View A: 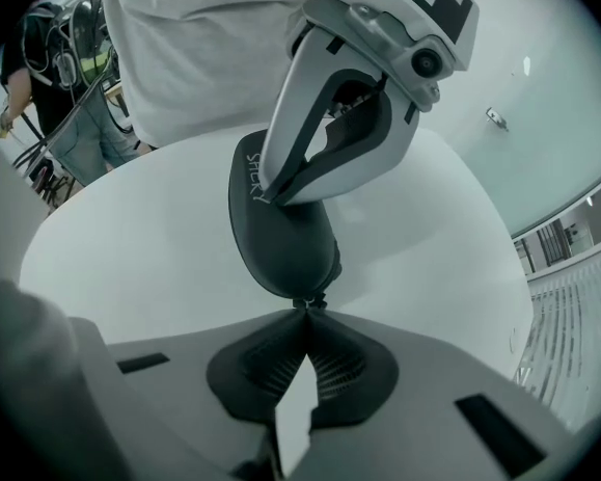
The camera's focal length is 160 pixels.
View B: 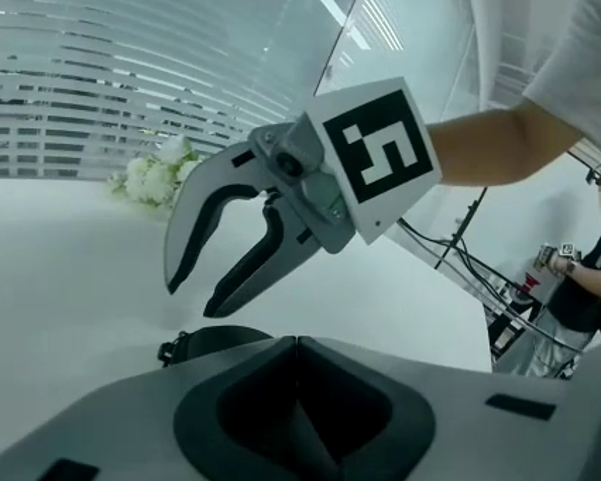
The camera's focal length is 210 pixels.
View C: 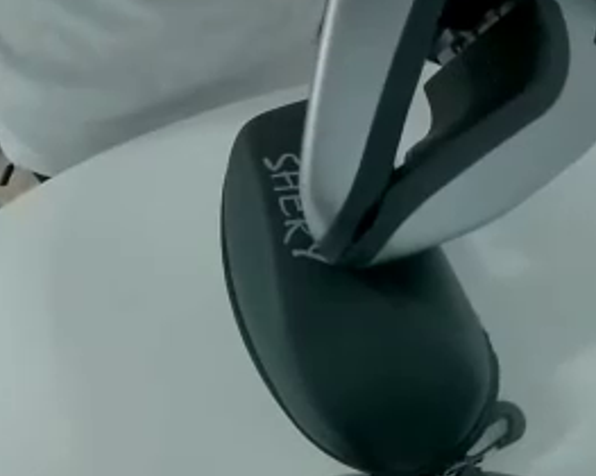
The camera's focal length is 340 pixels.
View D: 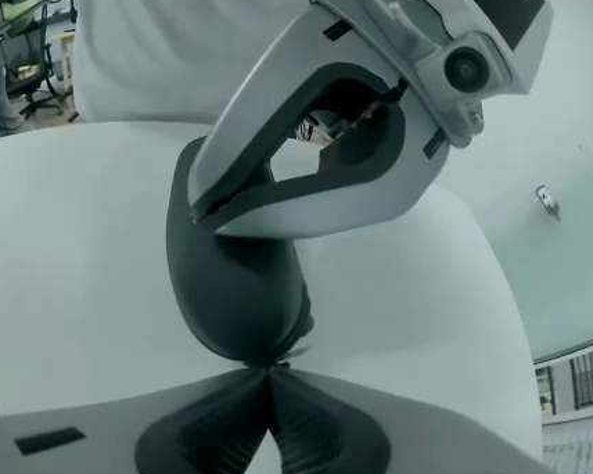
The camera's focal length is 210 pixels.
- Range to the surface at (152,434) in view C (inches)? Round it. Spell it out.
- Six inches
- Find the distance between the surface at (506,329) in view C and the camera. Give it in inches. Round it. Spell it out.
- Five inches
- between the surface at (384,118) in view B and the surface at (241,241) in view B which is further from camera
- The surface at (241,241) in view B
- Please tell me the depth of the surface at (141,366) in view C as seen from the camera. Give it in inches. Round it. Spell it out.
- Six inches
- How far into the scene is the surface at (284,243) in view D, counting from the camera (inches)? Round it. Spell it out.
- Four inches
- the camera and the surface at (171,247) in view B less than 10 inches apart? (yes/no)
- Yes
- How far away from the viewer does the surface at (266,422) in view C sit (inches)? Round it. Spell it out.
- Five inches
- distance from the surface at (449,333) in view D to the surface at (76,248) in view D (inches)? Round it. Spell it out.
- Fourteen inches
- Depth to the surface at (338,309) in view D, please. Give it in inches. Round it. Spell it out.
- Six inches
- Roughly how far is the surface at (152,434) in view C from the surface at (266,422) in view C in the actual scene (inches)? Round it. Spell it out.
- Two inches
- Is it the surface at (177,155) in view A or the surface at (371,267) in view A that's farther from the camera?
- The surface at (177,155) in view A
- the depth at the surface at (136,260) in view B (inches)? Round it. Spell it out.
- Eight inches
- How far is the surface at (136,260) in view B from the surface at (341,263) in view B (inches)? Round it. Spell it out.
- Twelve inches
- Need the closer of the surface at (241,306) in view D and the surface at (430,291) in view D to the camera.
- The surface at (241,306) in view D
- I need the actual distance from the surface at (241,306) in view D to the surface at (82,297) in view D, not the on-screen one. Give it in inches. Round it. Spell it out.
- Five inches
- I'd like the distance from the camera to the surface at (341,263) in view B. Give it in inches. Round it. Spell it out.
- Fifteen inches
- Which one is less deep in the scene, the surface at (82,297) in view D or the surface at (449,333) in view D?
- The surface at (82,297) in view D
